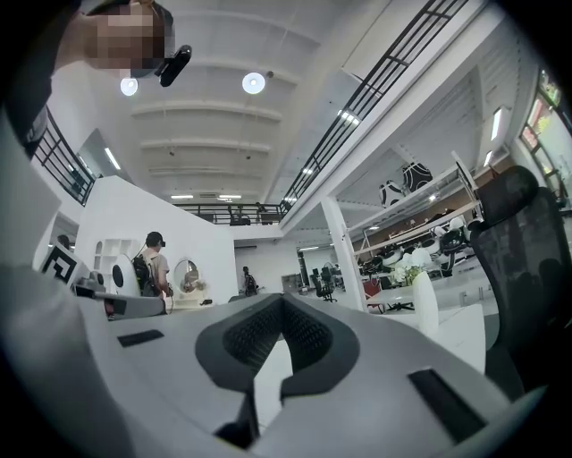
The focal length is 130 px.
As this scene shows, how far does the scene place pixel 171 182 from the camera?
18.538 ft

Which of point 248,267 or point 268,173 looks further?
point 268,173

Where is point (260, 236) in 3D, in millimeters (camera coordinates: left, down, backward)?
(799, 299, -4401)

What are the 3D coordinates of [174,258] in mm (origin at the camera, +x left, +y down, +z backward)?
(1978, 549, -2000)

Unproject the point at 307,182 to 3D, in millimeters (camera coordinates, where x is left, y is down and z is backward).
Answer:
(-643, -1313, -3736)

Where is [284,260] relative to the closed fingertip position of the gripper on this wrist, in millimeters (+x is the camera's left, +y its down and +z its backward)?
(-6, 1372, -5568)

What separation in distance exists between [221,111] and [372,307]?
7253 millimetres

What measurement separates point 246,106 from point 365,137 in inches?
175.99

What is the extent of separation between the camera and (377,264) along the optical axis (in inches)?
70.59

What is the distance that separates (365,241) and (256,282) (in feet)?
13.369

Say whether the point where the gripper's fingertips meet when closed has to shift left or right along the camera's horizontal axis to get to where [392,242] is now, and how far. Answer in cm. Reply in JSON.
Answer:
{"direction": "right", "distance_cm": 145.1}

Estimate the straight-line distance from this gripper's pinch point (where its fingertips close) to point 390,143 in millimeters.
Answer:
2319

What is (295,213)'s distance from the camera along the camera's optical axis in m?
3.782

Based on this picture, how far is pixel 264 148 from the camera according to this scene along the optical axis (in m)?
5.390

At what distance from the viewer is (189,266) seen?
2064mm

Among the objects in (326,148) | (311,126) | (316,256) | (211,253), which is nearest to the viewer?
(211,253)

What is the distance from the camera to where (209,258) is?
2286mm

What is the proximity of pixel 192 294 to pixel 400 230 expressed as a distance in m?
7.699

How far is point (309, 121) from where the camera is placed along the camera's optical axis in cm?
335.2

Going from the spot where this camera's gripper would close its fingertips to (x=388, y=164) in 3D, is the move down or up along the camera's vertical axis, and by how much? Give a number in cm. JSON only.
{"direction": "up", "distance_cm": 132.7}

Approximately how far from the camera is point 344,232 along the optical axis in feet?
7.630

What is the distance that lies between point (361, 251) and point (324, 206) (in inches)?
44.63

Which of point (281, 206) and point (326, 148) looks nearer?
point (326, 148)

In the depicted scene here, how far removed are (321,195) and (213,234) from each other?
7.721 feet

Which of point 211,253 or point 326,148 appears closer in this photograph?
point 211,253

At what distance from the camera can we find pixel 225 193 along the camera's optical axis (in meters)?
7.410

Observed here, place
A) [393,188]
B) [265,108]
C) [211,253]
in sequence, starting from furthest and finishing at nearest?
[265,108]
[211,253]
[393,188]
